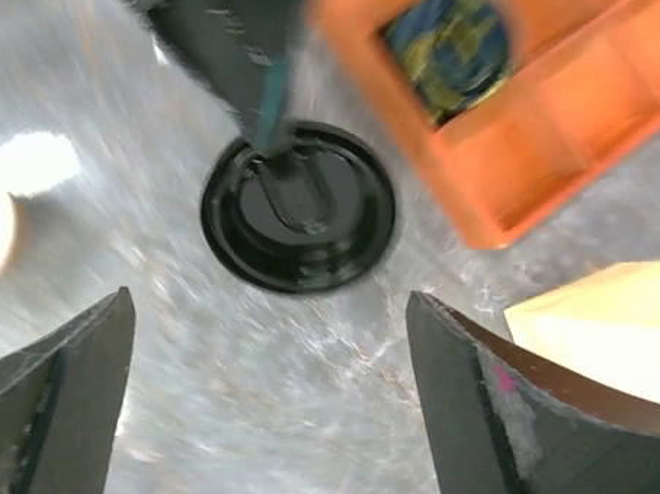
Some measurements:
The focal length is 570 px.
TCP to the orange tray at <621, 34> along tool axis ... 30.0 centimetres
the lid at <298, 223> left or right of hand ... right
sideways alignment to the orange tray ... 26.0 centimetres to the right
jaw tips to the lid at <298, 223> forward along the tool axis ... 18.4 centimetres
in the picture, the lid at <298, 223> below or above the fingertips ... above
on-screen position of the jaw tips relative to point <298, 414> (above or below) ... above
